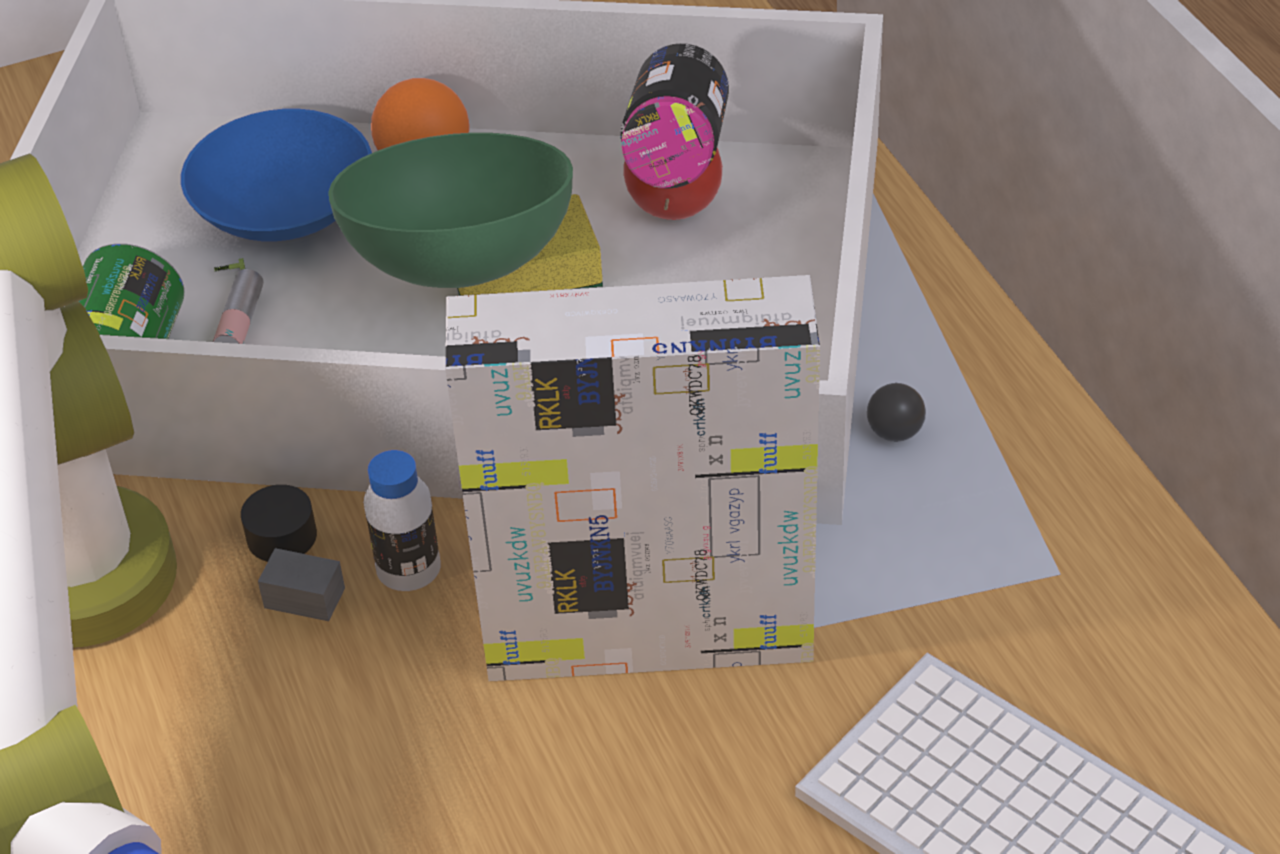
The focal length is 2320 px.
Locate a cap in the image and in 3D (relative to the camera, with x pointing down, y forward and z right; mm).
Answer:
(278, 521), at (62, 1510, -235)

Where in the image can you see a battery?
[239, 307]

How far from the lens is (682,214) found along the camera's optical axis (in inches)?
67.42

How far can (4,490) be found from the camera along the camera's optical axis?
1.242 m

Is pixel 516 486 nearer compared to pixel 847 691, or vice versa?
pixel 516 486

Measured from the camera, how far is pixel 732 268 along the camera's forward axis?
1698mm

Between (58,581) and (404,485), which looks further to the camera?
(404,485)

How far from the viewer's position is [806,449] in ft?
4.284

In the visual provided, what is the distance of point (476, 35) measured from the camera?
1759mm

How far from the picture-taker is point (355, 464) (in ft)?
5.058

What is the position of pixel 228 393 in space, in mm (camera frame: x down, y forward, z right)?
(-22, 1508, -268)

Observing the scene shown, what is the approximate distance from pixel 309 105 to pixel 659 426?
657 millimetres

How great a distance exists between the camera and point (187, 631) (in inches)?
58.31

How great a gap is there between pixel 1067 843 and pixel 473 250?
547 mm

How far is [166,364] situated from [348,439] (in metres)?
0.127

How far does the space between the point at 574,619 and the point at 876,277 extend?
0.421m

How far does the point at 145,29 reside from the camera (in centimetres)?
179.7

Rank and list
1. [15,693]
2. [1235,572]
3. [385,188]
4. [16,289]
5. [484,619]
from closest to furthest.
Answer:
[15,693]
[16,289]
[484,619]
[385,188]
[1235,572]

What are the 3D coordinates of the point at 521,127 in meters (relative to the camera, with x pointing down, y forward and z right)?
(-0.235, 1.818, -0.093)
